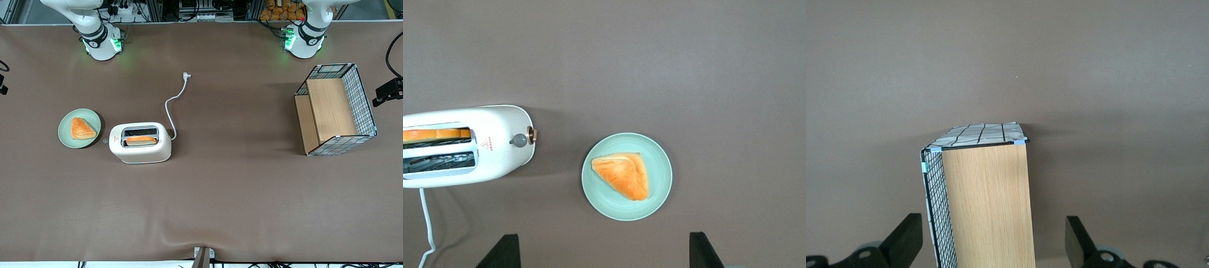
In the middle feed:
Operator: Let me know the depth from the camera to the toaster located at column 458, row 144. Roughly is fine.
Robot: 19 inches
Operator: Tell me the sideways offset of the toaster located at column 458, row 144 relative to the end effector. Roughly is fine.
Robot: 11 inches to the left
